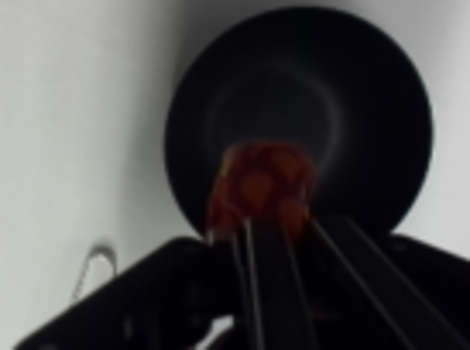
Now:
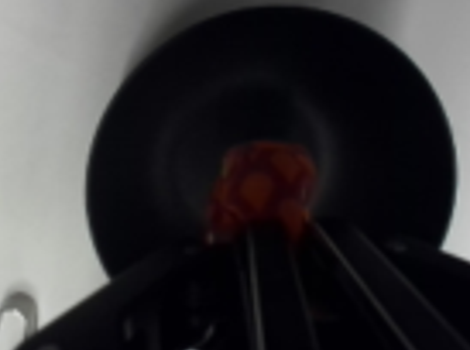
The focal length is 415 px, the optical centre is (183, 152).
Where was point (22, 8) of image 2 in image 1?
[99, 24]
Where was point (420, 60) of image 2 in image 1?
[405, 43]
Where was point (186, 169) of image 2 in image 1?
[229, 140]
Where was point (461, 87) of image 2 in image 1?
[439, 62]
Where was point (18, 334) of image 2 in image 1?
[103, 281]
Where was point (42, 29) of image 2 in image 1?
[114, 38]
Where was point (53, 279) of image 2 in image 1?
[128, 234]
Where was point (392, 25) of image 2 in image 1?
[381, 18]
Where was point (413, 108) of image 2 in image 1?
[400, 77]
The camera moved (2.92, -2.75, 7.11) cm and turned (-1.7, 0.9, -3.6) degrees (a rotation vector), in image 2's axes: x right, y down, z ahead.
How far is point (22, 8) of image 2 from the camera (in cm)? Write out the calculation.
Match in image 1: (99, 24)
Lens distortion: small
Without the rotation = (99, 24) rotated by (1.7, -0.9, 3.6) degrees = (100, 5)
Parallax in x = 100 - 22 = 78 px
Pixels from centre = 100 - 183 = -83 px
Depth = (focal length * move right - pixels from centre * move ahead) / parallax = (415 * 2.92 - (-83) * 7.11) / 78 = (1211.8 - (-590.13)) / 78 = 1801.93 / 78 = 23.1 cm
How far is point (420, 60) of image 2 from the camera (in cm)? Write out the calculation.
Match in image 1: (405, 43)
Lens distortion: small
Without the rotation = (405, 43) rotated by (1.7, -0.9, 3.6) degrees = (405, 45)
Parallax in x = 405 - 420 = -15 px
Pixels from centre = 405 - 183 = 222 px
Depth = (focal length * move right - pixels from centre * move ahead) / parallax = (415 * 2.92 - 222 * 7.11) / (-15) = (1211.8 - 1578.42) / (-15) = -366.62 / (-15) = 24.4 cm
